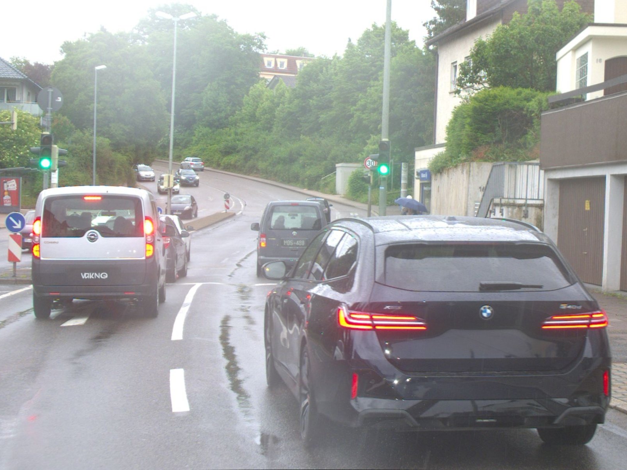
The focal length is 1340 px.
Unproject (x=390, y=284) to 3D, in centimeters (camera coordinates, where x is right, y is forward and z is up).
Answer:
(42, 738, -27)

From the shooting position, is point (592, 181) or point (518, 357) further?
point (592, 181)

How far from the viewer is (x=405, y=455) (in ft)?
24.4

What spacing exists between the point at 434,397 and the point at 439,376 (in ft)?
0.39

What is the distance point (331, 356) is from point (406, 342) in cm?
43

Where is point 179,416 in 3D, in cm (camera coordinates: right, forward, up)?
(-100, 1004, -134)

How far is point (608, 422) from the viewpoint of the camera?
756 cm

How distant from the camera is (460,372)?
7.39 metres

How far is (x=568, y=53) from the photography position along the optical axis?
1515 inches

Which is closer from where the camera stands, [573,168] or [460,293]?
[460,293]

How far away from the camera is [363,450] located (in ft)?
24.2

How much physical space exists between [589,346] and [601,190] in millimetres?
20082

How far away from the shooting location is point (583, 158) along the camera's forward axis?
27.2 meters

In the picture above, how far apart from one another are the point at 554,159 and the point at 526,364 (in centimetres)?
2259

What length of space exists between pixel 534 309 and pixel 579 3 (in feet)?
134

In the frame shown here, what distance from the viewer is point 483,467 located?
7377mm

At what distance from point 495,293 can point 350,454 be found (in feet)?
3.90

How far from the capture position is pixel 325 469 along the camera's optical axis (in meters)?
7.46

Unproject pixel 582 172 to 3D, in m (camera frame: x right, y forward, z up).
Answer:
(5.53, 27.63, 1.28)

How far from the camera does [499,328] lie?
7.40 metres

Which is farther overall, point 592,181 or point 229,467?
point 592,181
